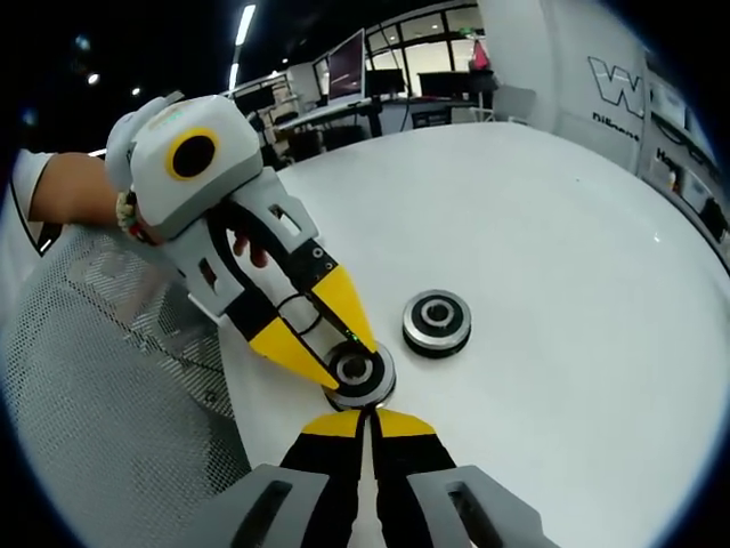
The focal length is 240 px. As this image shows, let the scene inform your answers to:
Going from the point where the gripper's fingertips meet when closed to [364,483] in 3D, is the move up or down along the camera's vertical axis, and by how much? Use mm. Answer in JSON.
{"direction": "down", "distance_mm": 37}

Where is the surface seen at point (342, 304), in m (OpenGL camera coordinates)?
(-0.013, -0.006, -0.123)

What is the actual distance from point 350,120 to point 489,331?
2.701 meters

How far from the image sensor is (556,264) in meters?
0.169

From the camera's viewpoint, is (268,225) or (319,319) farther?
(319,319)

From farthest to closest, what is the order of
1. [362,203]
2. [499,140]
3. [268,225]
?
[499,140], [362,203], [268,225]

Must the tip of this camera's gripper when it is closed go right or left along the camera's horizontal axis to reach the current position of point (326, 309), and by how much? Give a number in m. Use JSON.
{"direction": "left", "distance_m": 0.026}

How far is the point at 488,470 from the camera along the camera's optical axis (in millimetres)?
87

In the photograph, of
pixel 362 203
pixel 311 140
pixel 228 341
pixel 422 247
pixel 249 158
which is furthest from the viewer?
pixel 311 140

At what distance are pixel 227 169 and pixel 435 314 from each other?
0.134 m

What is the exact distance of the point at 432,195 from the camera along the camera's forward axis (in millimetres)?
278

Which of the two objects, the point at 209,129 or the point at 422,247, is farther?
the point at 422,247

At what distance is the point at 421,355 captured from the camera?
141mm

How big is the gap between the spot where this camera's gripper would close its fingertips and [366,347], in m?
0.033

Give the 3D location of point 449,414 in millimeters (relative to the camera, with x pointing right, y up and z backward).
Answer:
(45, -67, -114)

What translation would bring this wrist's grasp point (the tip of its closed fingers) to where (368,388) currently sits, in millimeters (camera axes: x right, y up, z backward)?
(-3, 12, 9)

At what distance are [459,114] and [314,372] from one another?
7.823 ft

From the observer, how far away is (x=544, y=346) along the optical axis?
125mm

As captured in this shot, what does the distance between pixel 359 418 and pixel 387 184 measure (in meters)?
0.310

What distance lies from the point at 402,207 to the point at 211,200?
21.3cm

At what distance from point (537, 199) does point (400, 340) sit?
27.5 centimetres

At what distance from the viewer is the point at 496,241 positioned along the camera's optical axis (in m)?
0.201

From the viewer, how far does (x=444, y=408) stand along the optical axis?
11.7cm

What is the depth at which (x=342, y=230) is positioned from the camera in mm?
253

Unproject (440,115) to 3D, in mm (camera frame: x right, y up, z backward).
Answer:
(642, 1545, -1636)

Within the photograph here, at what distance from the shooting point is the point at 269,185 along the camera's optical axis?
0.123m

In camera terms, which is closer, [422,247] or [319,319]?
[319,319]
